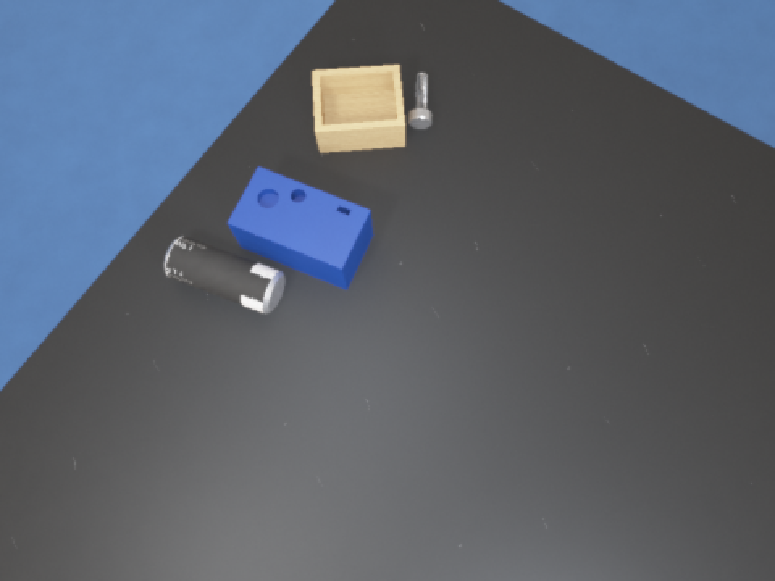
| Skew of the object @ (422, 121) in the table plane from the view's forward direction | 7 deg |
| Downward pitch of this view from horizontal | 71 deg |
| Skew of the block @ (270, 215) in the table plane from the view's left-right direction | 24 deg |
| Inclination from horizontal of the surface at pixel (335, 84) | 90 deg |
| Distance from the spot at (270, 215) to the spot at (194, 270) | 109 mm |
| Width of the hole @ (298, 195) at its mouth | 18 mm |
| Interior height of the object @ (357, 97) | 42 mm |
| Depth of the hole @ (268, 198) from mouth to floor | 12 mm |
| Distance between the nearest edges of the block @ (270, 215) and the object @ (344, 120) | 79 mm |
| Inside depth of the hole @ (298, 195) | 19 mm |
